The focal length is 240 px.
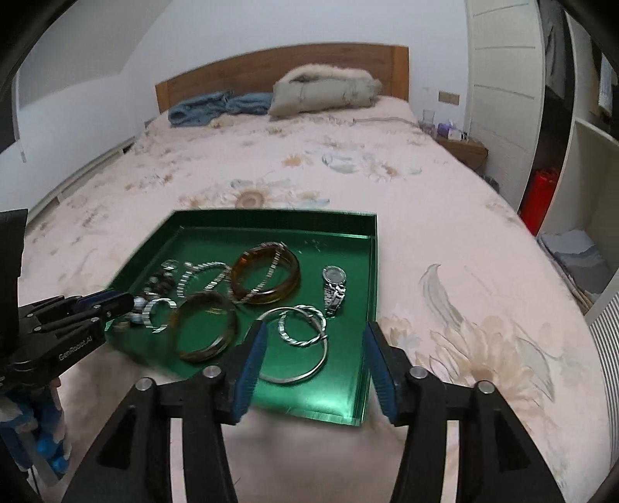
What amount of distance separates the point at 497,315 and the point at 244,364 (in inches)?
8.92

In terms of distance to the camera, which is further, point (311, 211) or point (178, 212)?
point (178, 212)

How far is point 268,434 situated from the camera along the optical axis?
13.1cm

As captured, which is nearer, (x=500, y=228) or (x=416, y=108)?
(x=500, y=228)

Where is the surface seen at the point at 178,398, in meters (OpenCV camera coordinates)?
(-0.047, 0.047, 0.063)

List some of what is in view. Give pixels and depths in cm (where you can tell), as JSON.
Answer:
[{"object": "silver bangle", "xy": [315, 370]}, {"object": "bed", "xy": [445, 217], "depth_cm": 30.8}]

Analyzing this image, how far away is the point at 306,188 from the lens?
0.396 m

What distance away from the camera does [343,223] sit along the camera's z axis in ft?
0.918

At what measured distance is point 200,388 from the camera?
63 mm

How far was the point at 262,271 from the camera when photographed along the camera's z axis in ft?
0.815

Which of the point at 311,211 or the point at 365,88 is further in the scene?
the point at 365,88

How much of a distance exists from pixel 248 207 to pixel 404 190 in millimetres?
261

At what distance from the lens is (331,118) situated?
923 mm

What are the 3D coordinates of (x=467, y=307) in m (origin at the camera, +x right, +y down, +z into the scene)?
(0.144, 0.042, 0.190)

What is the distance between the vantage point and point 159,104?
1290 millimetres

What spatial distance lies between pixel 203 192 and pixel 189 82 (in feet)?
5.201

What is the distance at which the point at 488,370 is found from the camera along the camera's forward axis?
14.3 cm

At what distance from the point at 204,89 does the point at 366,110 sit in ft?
3.939
